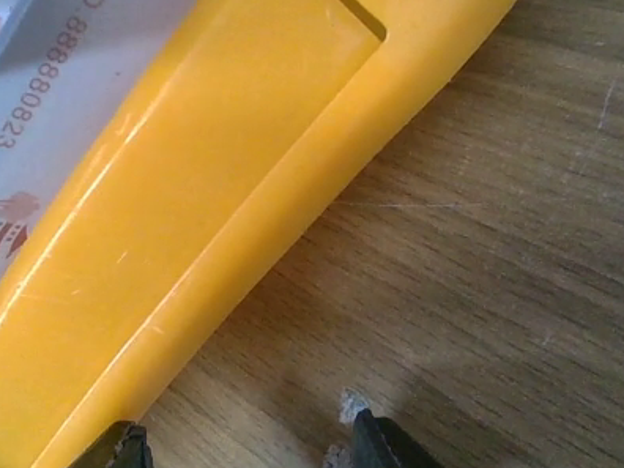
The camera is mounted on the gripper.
Query: How far is the spot at (408, 418) from me, looking through this camera?
A: 41 mm
B: 63 mm
C: 98 mm
Result: C
Query: Estimate the distance from the camera to the pale card at (27, 114).
A: 45 mm
B: 75 mm
C: 16 mm
D: 27 mm
Result: B
Query: Report the point-to-point distance between the orange wall at (216, 177) and the pale card at (27, 114). Use mm.
Result: 26 mm
Query: Distance of the spot at (60, 142) from the lens?
A: 332 mm
B: 80 mm
C: 163 mm
D: 39 mm
Result: B
Query: i need the depth for the orange wall at (216, 177)
A: 45 mm
B: 133 mm
C: 26 mm
D: 77 mm
Result: D
